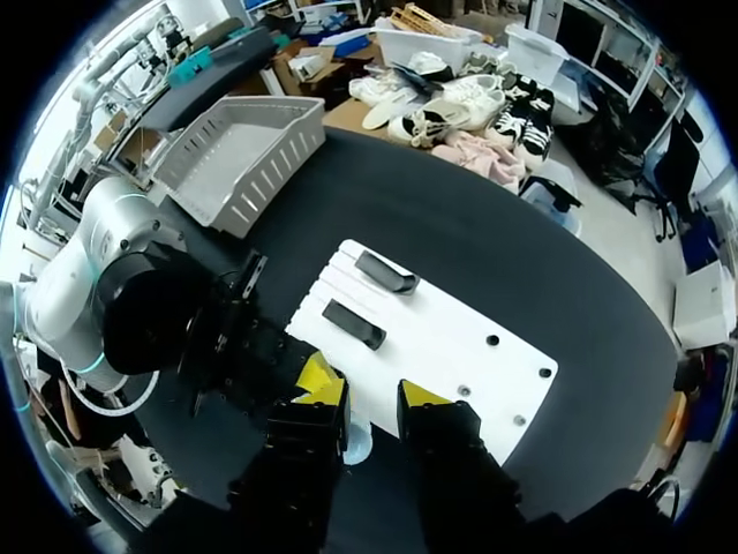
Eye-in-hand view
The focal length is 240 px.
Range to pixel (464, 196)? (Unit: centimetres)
28.9
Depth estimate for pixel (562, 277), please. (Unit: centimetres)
24.6
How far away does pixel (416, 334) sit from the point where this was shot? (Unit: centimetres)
24.6
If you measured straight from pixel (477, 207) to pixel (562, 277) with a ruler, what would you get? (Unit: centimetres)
14.6
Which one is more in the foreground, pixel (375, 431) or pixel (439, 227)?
pixel (375, 431)
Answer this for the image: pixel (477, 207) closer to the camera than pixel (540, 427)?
No.
